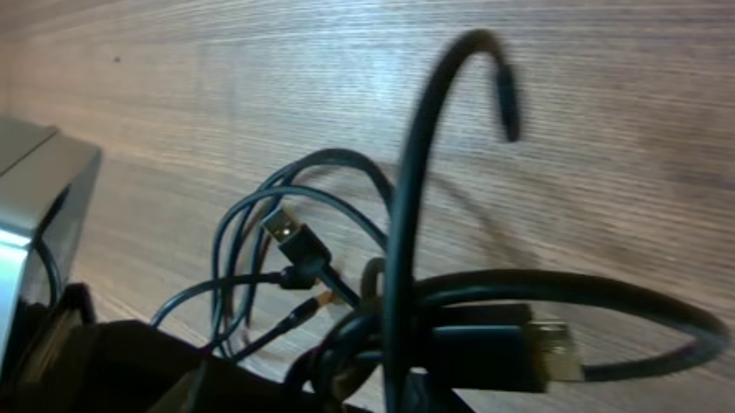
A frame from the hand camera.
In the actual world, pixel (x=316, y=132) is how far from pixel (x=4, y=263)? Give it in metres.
Around 0.256 m, point to point.

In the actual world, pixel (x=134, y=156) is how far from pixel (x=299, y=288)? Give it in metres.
Around 0.217 m, point to point.

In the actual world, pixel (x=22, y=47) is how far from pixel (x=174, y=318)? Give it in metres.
Around 0.386 m, point to point.

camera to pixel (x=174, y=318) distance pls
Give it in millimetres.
About 432 mm from the camera.

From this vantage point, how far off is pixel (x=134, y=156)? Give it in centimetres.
It's about 45.1 cm away.

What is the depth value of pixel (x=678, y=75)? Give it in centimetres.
I'd estimate 22.4 cm.

